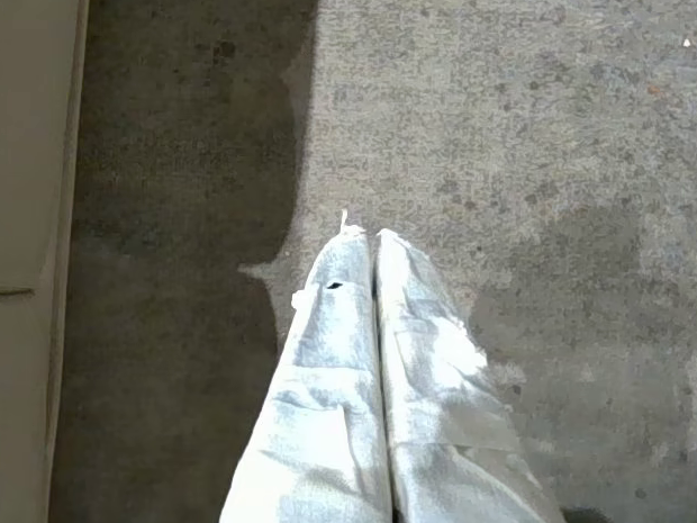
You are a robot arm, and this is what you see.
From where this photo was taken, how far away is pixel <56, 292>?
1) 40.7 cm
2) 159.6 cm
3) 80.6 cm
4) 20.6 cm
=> 1
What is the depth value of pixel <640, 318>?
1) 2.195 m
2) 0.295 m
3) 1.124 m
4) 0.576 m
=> 4
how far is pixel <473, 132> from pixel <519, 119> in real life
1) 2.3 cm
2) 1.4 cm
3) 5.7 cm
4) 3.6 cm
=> 4
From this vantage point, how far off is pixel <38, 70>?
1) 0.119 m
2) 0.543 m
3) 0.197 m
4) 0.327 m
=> 4
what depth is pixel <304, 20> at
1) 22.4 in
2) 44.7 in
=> 1
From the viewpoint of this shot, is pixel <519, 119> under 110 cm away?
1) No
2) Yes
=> 2
